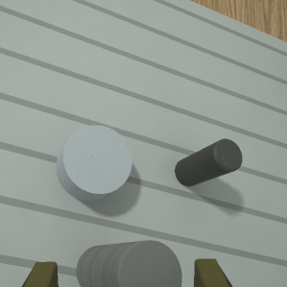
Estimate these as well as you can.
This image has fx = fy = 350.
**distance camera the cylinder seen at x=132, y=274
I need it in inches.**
~5.5 in

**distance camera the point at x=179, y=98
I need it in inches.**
~10.6 in

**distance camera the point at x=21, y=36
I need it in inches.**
~9.2 in

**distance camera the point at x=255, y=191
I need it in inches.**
~10.7 in

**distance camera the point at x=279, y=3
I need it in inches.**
~14.0 in

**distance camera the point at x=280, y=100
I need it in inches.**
~12.3 in

